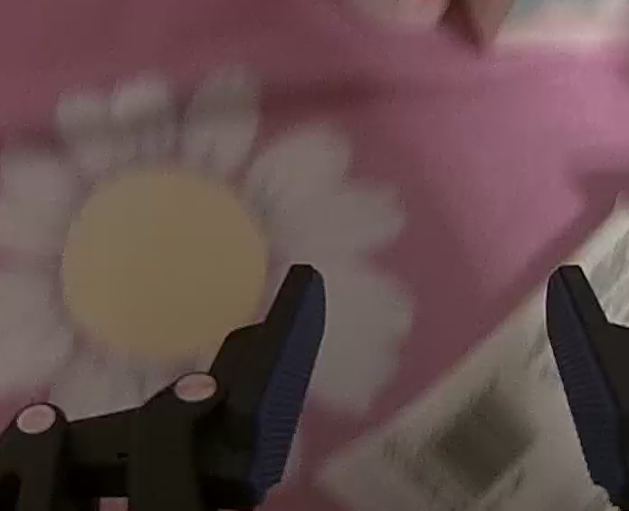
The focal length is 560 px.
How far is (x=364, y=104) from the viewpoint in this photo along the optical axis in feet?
0.584

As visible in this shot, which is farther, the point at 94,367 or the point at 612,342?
the point at 94,367

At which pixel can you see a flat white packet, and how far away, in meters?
(527, 477), 0.126 meters

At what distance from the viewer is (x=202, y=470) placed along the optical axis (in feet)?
0.246

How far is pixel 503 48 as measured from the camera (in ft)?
0.594

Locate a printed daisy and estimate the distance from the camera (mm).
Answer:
(165,259), 157 mm

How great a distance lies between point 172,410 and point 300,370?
29mm

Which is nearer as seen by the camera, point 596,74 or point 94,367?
point 94,367

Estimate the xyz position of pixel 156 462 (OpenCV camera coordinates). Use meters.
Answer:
(-0.023, 0.029, 0.073)

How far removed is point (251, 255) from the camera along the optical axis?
6.25 inches

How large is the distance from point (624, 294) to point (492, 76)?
90 millimetres

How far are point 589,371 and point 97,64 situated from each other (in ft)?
0.584

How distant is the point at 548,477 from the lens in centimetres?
12.6

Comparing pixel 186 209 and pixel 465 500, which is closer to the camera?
pixel 465 500

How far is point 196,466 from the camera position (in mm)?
75

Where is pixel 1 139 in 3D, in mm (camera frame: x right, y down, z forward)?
(-110, -33, 168)

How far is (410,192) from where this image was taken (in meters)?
0.167

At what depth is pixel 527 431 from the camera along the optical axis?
131 mm
